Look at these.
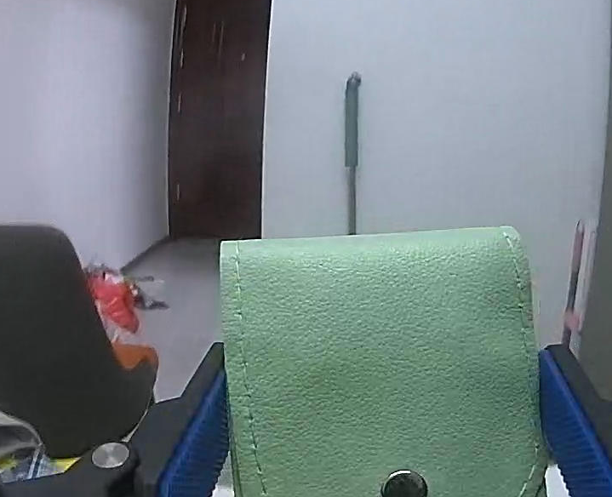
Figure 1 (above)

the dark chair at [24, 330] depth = 0.86 m
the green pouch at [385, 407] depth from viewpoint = 0.10 m
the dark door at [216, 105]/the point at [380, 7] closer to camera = The point at [380, 7]
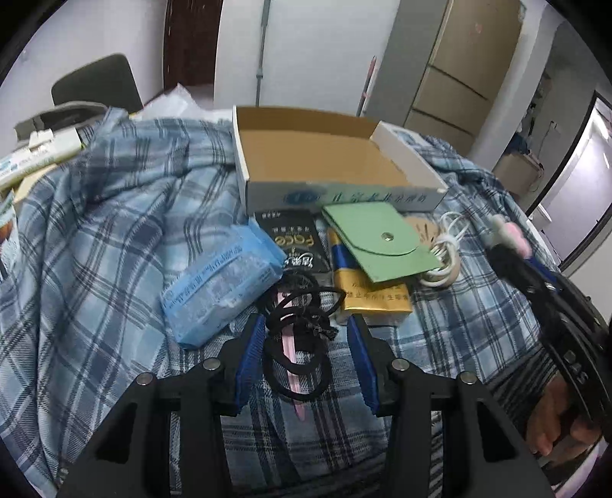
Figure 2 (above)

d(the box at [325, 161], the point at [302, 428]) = 0.28 m
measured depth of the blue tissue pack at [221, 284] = 0.12 m
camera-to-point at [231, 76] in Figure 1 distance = 3.86 m
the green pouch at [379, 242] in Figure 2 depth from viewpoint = 0.17 m
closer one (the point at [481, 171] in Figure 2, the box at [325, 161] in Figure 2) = The box at [325, 161] in Figure 2
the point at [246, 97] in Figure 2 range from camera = 1.08 m
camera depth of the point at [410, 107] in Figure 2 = 0.87 m
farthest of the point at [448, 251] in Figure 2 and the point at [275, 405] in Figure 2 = The point at [448, 251] in Figure 2
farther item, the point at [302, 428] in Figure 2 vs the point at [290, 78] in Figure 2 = The point at [290, 78] in Figure 2
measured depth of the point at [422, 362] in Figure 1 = 0.10 m
